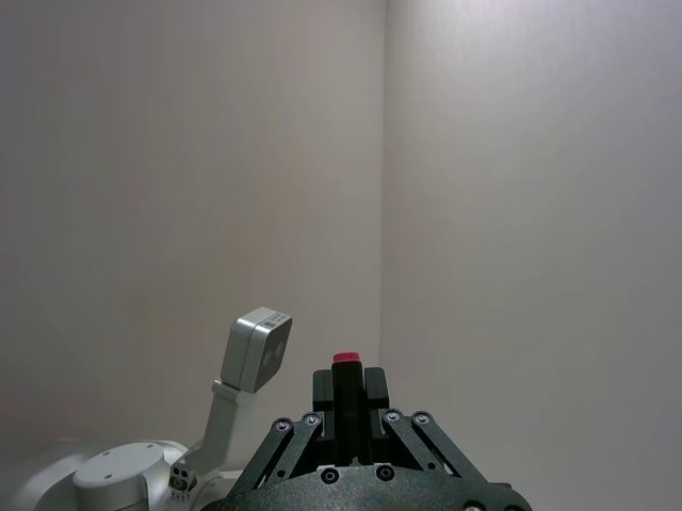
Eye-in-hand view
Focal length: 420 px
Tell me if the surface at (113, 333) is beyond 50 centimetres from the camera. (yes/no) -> yes
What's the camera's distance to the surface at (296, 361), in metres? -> 0.906 metres
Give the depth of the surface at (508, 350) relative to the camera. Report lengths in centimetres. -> 53.5 centimetres
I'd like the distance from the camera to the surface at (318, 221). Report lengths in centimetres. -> 94.7 centimetres
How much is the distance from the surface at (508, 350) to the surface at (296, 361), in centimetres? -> 49.4 centimetres
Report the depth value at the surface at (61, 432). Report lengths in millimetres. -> 763 millimetres
